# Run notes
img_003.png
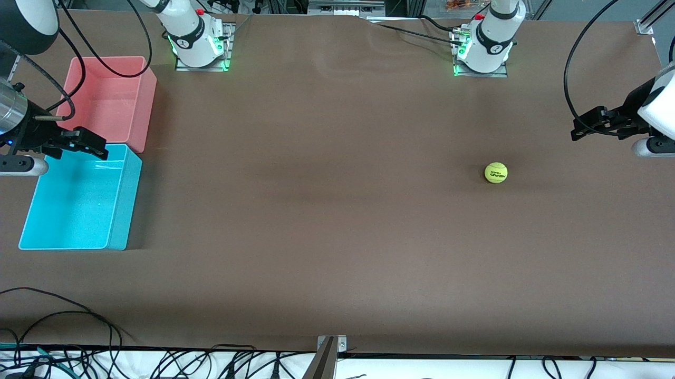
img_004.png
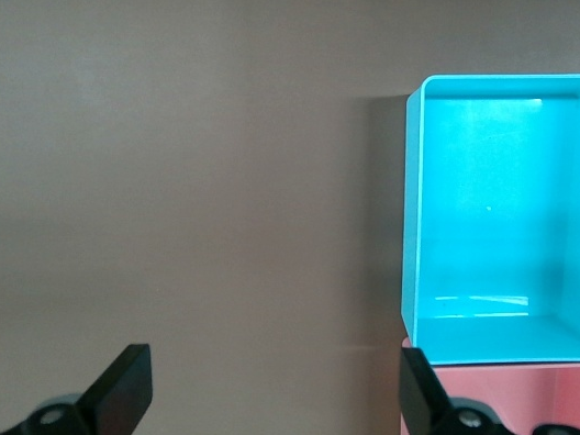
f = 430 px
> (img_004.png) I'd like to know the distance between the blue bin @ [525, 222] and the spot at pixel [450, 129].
Roughly 6.3 inches.
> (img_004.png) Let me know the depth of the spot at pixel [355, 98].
Roughly 20.5 inches.
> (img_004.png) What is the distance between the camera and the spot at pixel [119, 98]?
Roughly 20.8 inches.
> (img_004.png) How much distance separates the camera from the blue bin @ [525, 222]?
Roughly 21.5 inches.
